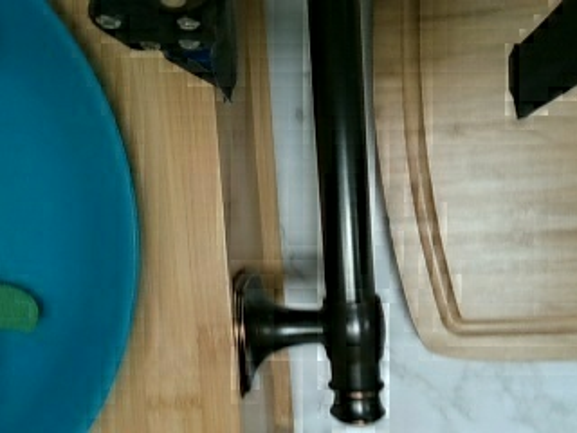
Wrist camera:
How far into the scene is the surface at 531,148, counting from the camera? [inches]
11.5
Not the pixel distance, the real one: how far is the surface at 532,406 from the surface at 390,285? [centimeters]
10.4
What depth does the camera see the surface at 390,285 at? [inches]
12.6
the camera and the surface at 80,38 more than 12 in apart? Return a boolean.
False
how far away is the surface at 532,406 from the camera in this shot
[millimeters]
322
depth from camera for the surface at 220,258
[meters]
0.202
